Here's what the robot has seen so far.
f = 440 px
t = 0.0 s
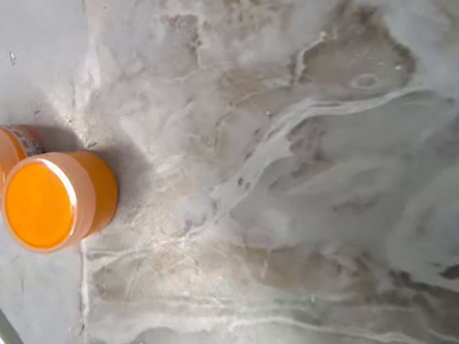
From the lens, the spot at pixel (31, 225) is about 6 inches away.
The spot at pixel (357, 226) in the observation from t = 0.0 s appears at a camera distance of 7 inches.
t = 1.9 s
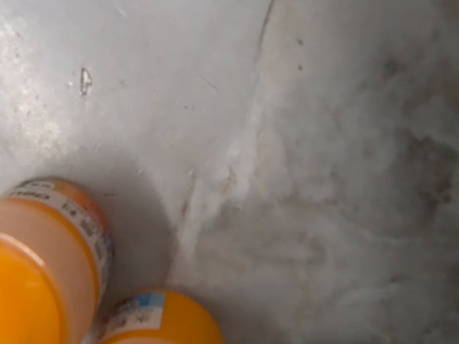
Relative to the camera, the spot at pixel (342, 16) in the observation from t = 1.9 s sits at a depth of 4 inches.
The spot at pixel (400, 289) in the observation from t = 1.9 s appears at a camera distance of 4 inches.
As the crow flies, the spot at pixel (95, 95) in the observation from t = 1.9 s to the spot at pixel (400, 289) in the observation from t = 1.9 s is 3 inches.
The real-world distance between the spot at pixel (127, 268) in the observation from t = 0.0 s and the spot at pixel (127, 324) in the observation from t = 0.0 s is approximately 1 inch.
